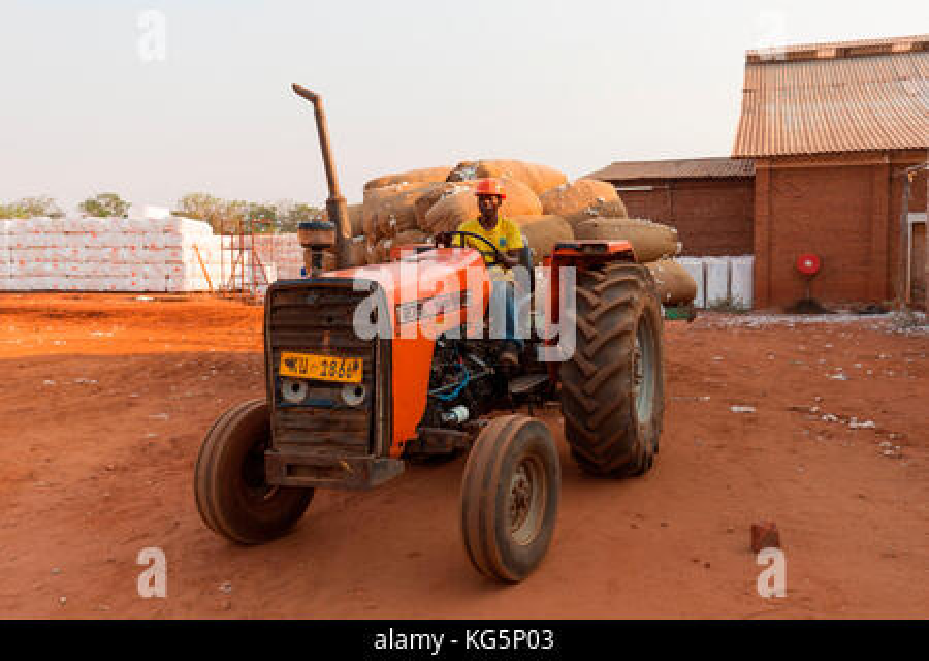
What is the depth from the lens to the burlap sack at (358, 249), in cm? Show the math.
Edges: (357, 236), (359, 265)
Physical size parallel to the image plane ≈ 36.1 cm
Apparent size = sqrt((359 - 357)^2 + (265 - 236)^2) = 29 px
Focal length ≈ 750 px
Distance = focal length * physical size / apparent size = 750 * 36.1 / 29 = 933.6 cm
